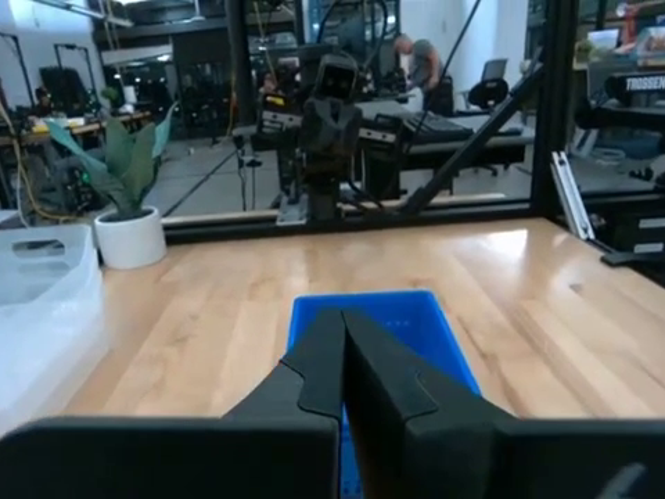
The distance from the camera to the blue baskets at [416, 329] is 14.8 inches.
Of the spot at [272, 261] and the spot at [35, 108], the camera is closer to the spot at [272, 261].
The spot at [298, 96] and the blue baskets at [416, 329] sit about 14.0 inches from each other.
